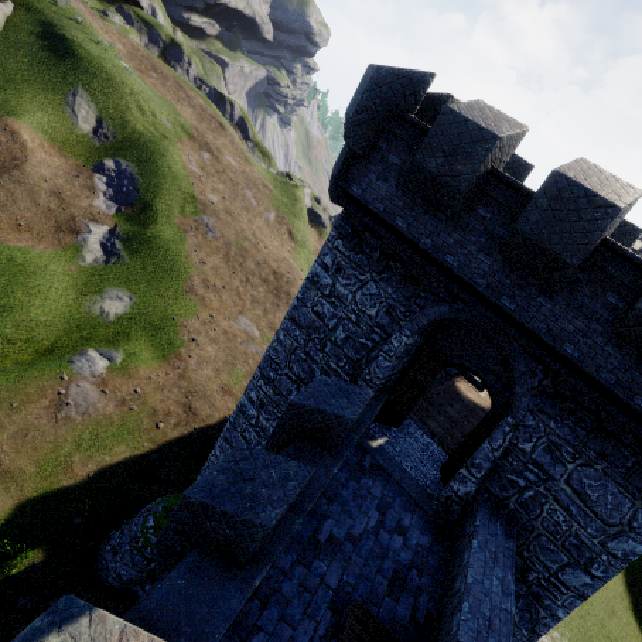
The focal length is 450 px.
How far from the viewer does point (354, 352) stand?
11.7 metres

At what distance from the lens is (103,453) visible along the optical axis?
2024 centimetres

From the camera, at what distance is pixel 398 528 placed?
31.6ft

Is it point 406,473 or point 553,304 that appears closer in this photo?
point 553,304

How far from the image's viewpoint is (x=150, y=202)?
34.9m

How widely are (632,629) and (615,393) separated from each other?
26.2 metres

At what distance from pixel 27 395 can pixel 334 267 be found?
54.2 feet

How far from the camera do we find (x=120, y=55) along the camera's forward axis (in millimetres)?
45057

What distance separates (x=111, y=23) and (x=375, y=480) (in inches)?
2153

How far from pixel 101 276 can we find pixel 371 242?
76.5 ft

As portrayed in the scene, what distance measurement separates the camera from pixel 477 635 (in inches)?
279

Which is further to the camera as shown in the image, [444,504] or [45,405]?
[45,405]

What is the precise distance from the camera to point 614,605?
25.1 meters

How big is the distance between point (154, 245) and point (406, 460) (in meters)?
26.2

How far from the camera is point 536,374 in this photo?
900 centimetres

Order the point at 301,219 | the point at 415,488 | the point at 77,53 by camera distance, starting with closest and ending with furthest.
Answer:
the point at 415,488
the point at 77,53
the point at 301,219

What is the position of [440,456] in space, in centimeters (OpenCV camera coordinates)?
(337, 374, 1236)

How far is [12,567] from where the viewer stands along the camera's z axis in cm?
1595

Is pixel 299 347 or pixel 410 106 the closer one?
pixel 410 106

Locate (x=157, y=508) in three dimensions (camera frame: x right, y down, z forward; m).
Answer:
(-5.43, 6.35, 16.37)

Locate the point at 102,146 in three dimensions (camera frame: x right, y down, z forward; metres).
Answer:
(-16.63, -13.60, 36.99)

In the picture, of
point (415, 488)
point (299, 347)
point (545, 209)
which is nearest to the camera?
point (545, 209)

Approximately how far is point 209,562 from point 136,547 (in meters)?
11.6
